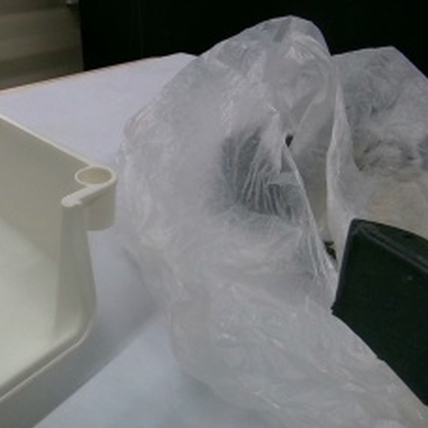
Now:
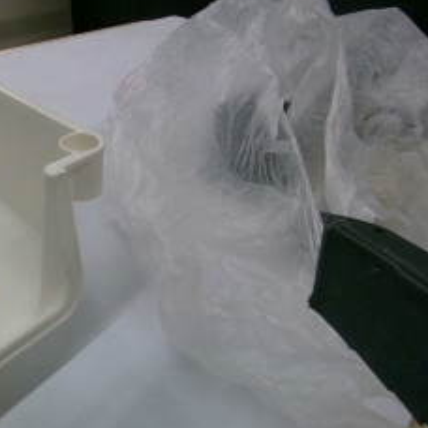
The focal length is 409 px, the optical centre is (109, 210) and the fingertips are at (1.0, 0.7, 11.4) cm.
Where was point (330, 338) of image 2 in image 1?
[336, 362]
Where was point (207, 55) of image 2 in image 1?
[213, 92]
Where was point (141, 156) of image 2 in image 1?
[151, 188]
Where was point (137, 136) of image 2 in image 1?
[148, 169]
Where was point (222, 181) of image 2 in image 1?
[229, 211]
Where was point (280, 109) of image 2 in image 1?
[283, 143]
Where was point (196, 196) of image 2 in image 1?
[204, 226]
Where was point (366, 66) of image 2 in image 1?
[365, 102]
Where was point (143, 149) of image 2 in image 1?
[153, 181]
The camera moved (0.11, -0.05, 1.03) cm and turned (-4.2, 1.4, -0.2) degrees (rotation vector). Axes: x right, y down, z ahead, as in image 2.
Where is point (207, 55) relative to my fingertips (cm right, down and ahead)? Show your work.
Match in image 1: (213, 92)
Lens distortion: small
Without the rotation = (213, 92) rotated by (4.2, -1.4, 0.2) degrees = (205, 60)
Parallax in y = 60 - 55 = 5 px, too small to triangulate
Estimated depth: about 22.3 cm
Right of the camera = (x - centre x) * depth / focal length = (207 - 109) * 22.3 / 409 = 5.3 cm
Down from the camera = (y - centre y) * depth / focal length = (55 - 210) * 22.3 / 409 = -8.5 cm
From the fingertips = (right, down, depth) - fingertips = (5.3, -8.5, 22.3) - (1.0, 0.7, 11.4) = (4.3, -9.2, 10.9) cm
Would the fingertips close on that exact spot? no
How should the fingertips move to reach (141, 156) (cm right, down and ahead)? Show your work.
Match in image 1: (151, 188)
Lens distortion: small
Without the rotation = (151, 188) rotated by (4.2, -1.4, 0.2) degrees = (141, 158)
Parallax in y = 158 - 156 = 2 px, too small to triangulate
Estimated depth: about 20.6 cm
Right of the camera = (x - centre x) * depth / focal length = (141 - 109) * 20.6 / 409 = 1.6 cm
Down from the camera = (y - centre y) * depth / focal length = (156 - 210) * 20.6 / 409 = -2.7 cm
From the fingertips = (right, down, depth) - fingertips = (1.6, -2.7, 20.6) - (1.0, 0.7, 11.4) = (0.6, -3.4, 9.2) cm
Would the fingertips close on that exact spot? no
